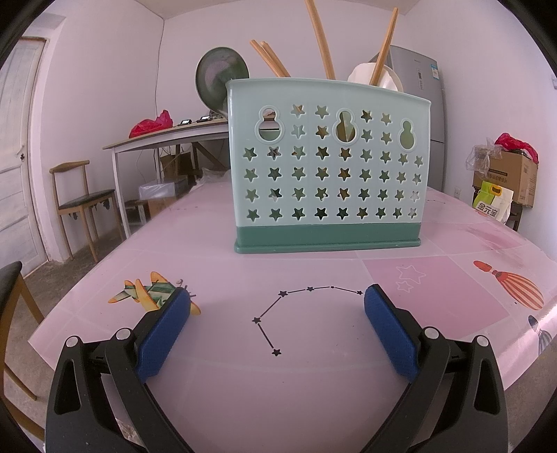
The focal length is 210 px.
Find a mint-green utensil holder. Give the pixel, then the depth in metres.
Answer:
[327, 167], 0.156 metres

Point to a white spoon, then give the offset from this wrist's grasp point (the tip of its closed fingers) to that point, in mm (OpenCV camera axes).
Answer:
(390, 79), offset (97, -166, 1)

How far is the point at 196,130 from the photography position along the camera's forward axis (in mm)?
947

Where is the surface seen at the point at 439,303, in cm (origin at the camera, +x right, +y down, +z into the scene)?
(10.4, 4.6, 10.1)

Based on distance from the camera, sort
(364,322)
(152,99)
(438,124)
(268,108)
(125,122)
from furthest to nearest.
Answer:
(152,99) > (125,122) > (438,124) > (268,108) > (364,322)

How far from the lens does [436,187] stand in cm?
158.1

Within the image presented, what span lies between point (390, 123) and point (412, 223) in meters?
0.09

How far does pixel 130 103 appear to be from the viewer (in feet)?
5.09

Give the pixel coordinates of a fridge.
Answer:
[425, 73]

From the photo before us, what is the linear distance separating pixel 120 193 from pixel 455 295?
5.127 feet

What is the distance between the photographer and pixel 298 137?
5.80 inches

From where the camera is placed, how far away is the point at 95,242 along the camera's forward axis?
131.1cm

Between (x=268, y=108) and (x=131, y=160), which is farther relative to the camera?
(x=131, y=160)

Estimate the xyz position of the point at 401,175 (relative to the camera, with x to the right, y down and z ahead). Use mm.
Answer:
(108, -48, 158)

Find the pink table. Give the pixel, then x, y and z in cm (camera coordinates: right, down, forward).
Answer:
(216,251), at (-5.1, 1.7, 18.1)

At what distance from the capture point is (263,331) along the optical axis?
0.321 feet

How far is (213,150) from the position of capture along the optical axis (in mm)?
2039

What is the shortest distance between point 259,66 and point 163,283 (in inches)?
95.59

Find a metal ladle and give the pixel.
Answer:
(221, 82)

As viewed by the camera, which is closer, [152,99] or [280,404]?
[280,404]

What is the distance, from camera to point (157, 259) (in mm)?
166

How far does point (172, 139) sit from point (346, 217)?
44.28 inches
